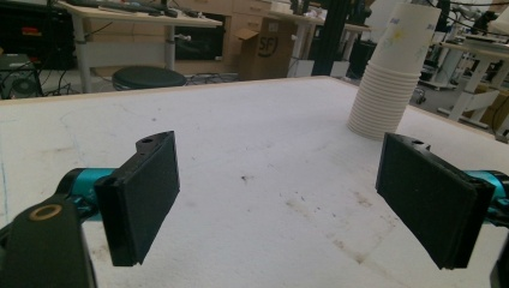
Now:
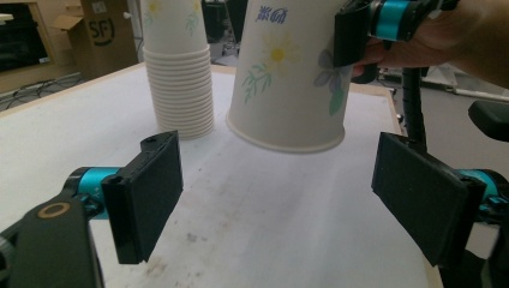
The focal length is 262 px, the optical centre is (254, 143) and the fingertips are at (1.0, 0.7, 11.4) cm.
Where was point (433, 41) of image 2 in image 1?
out of view
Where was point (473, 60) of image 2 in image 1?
out of view
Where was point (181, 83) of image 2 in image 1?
[389, 94]
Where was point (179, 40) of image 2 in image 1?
[404, 62]
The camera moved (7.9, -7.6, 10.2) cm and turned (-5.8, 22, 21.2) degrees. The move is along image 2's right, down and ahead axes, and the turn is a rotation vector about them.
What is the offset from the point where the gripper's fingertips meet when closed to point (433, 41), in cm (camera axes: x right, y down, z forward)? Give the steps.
Same point in image 1: out of view, so can't triangulate
Depth by eye ≈ 20.2 cm
Right of the camera ≈ 14.0 cm
Down from the camera ≈ -8.0 cm
From the fingertips = (right, down, depth) - fingertips = (14.0, -8.0, 20.2) - (1.0, 0.7, 11.4) = (13.0, -8.7, 8.8) cm
Is that point where the fingertips would close? no
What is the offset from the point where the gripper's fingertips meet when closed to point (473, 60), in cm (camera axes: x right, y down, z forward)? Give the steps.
Same point in image 1: out of view, so can't triangulate
Depth by eye ≈ 22.2 cm
Right of the camera ≈ 18.8 cm
Down from the camera ≈ -7.2 cm
From the fingertips = (right, down, depth) - fingertips = (18.8, -7.2, 22.2) - (1.0, 0.7, 11.4) = (17.8, -7.9, 10.8) cm
Is that point where the fingertips would close? no
